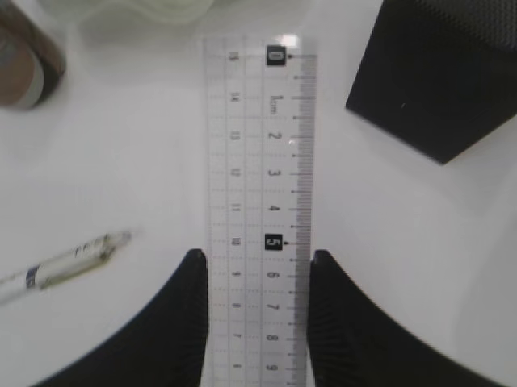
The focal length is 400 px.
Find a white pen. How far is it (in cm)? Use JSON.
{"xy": [52, 272], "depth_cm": 24.3}
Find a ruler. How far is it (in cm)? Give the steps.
Location: (259, 80)
Edge pixels: (208, 211), (310, 211)
Span in the image = 310 - 208 = 102 px
True span ≈ 2.7 cm
Distance from the camera = focal length * true span / span in the image = 400 * 2.7 / 102 = 10.6 cm
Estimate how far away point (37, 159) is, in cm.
27.0
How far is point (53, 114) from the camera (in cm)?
27.6
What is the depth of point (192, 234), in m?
0.249
